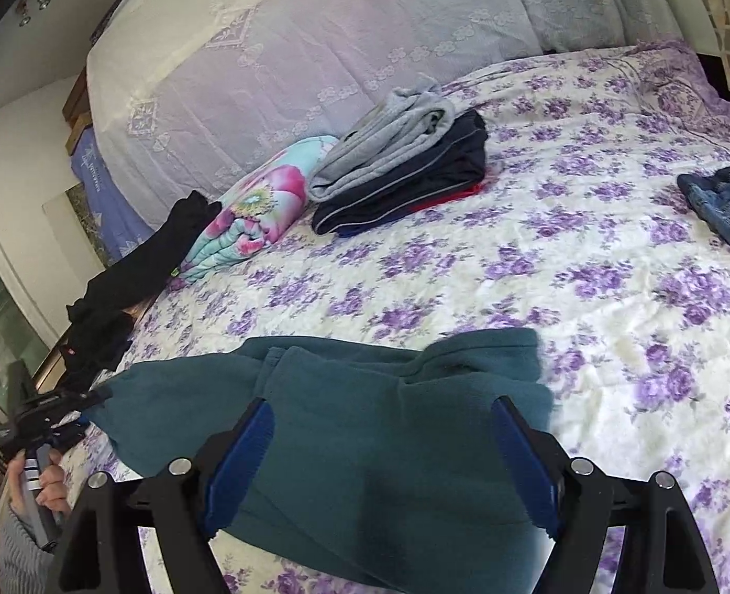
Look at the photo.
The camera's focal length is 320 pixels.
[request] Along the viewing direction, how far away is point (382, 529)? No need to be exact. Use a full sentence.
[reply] The estimated depth of point (382, 529) from the camera is 12 cm.
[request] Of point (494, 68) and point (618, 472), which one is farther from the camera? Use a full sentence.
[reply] In terms of distance to the camera, between point (618, 472) and point (494, 68) the larger belongs to point (494, 68).
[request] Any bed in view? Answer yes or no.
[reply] yes
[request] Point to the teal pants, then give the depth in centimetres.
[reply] (382, 429), 16 cm
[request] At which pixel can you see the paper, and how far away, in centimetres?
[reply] I can't see the paper here.
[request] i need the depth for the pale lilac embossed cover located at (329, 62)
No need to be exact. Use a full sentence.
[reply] The depth at the pale lilac embossed cover located at (329, 62) is 67 cm.
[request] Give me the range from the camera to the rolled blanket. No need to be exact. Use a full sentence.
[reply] The rolled blanket lies at roughly 55 cm from the camera.
